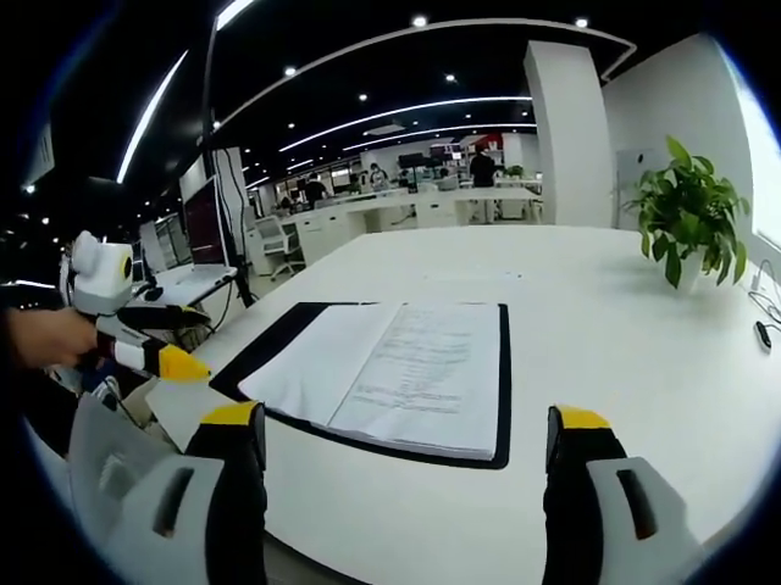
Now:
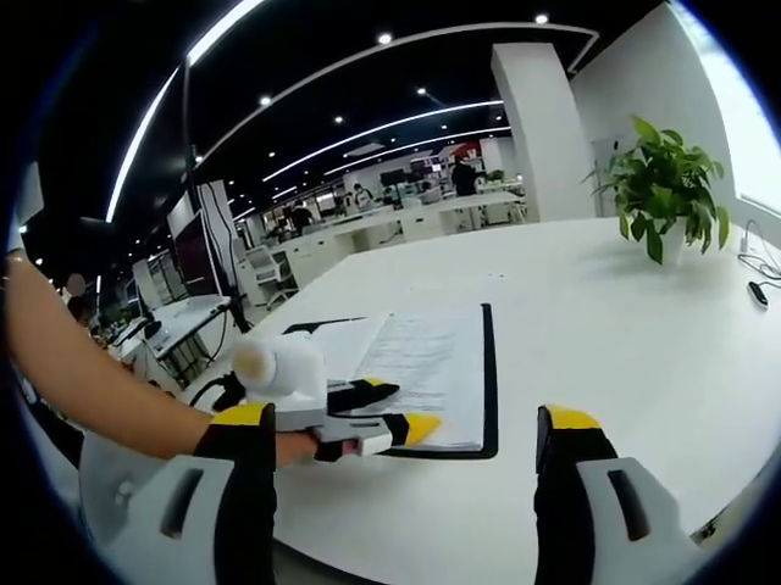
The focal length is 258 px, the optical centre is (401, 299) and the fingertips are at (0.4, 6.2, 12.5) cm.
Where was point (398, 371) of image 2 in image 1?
[410, 364]
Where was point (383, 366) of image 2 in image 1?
[395, 357]
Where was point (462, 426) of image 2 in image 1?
[474, 431]
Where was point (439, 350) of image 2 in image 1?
[454, 348]
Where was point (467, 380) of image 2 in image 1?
[482, 384]
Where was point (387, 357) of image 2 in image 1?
[400, 349]
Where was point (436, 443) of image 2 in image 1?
[447, 448]
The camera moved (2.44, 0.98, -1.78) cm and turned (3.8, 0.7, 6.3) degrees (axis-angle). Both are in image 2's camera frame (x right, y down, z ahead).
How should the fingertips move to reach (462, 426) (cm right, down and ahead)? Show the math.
In image 1: (474, 431)
Lens distortion: too large to triangulate
Estimated depth ≈ 23.4 cm
Right of the camera ≈ 6.2 cm
Down from the camera ≈ 13.0 cm
Offset = (right, down, depth) - fingertips = (6.2, 13.0, 23.4) - (0.4, 6.2, 12.5) = (5.8, 6.8, 10.9) cm
Between the fingers? no
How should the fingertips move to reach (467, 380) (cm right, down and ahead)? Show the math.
In image 1: (482, 384)
Lens distortion: too large to triangulate
Estimated depth ≈ 29.6 cm
Right of the camera ≈ 8.2 cm
Down from the camera ≈ 10.0 cm
Offset = (right, down, depth) - fingertips = (8.2, 10.0, 29.6) - (0.4, 6.2, 12.5) = (7.8, 3.8, 17.1) cm
Between the fingers? no
